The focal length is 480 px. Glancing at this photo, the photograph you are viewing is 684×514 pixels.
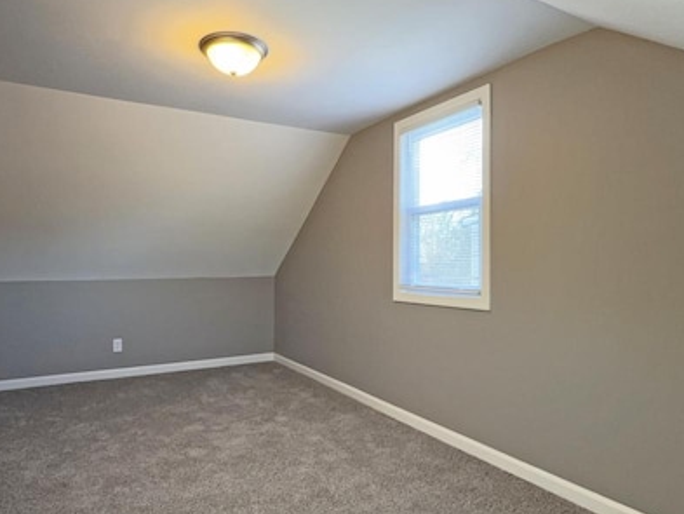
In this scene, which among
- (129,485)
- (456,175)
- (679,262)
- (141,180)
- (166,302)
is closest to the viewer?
(679,262)

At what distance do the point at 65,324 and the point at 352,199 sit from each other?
281cm

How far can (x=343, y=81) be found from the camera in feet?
9.13

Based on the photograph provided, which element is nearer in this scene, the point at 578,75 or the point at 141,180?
the point at 578,75

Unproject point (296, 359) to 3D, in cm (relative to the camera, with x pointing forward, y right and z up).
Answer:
(468, -46, -102)

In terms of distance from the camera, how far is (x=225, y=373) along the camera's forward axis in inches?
178

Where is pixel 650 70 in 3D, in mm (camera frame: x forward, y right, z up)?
(2033, 1249, 758)

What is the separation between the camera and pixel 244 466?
2.55 meters

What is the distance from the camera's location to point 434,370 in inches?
120

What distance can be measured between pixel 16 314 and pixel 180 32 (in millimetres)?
3148

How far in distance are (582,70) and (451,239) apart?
115 cm

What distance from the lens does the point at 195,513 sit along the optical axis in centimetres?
206

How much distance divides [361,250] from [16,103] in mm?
2517

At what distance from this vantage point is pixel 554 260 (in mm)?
2398

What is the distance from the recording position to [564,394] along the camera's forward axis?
2.34m

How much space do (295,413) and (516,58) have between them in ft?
8.69

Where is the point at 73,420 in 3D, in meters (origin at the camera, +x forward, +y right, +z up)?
(3.16, -1.86, -1.13)

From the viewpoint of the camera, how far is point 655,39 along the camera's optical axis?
6.32 feet

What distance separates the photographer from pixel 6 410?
131 inches

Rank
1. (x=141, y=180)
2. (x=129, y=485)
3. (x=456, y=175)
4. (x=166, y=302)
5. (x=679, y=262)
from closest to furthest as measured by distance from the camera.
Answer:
(x=679, y=262)
(x=129, y=485)
(x=456, y=175)
(x=141, y=180)
(x=166, y=302)

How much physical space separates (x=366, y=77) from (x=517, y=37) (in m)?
0.81

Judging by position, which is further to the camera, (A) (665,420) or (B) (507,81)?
(B) (507,81)

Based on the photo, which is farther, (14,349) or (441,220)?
(14,349)
